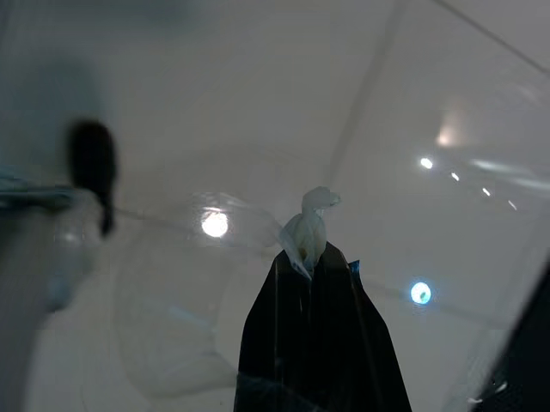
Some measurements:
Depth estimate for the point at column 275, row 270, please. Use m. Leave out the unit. 0.084
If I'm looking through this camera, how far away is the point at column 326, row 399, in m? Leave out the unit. 0.069
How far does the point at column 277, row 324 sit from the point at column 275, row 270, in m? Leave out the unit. 0.014
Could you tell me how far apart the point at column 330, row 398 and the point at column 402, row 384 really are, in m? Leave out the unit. 0.014
